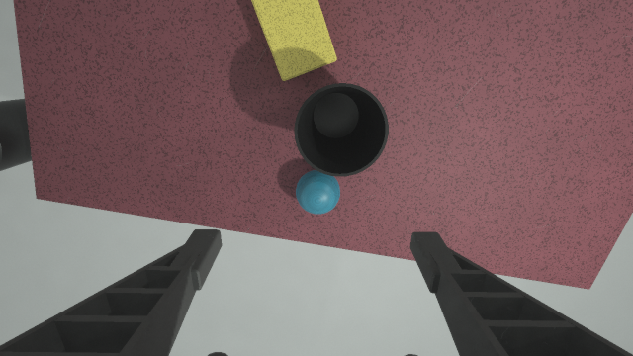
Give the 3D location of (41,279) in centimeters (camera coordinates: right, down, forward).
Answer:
(-121.7, 44.8, 141.9)

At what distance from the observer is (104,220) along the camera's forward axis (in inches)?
51.96

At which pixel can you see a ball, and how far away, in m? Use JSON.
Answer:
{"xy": [317, 192], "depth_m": 0.381}

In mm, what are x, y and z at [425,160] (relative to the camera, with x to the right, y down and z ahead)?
(144, -23, 424)

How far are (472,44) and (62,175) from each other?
552 millimetres

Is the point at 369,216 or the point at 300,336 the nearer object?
the point at 369,216

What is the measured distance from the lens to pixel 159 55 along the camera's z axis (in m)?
0.384

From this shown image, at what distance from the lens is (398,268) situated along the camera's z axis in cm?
138.4

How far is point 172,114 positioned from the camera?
407mm

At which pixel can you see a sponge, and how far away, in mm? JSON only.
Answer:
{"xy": [295, 35], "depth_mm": 341}

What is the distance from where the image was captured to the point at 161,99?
401mm

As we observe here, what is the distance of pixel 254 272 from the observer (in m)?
1.397

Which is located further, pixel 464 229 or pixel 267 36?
pixel 464 229

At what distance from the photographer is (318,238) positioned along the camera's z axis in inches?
18.27

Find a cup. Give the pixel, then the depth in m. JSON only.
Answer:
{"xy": [341, 130], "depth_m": 0.408}

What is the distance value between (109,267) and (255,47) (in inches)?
55.82

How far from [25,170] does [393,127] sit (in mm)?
1493

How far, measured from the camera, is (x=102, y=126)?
41.3 cm

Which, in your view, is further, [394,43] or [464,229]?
[464,229]

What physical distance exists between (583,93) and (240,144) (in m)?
0.431
